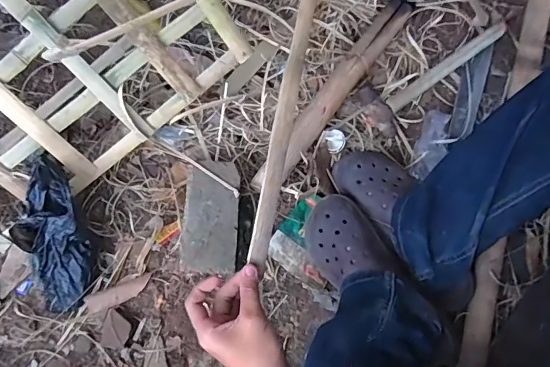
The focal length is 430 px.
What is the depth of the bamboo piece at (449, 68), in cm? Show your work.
Edge pixels: (389, 107), (505, 24)
Physical size ≈ 24.4 cm
Size in the image = √((505 - 389)² + (107 - 24)²) = 143 px
Depth = focal length · physical size / size in the image = 430 · 24.4 / 143 = 73.4 cm
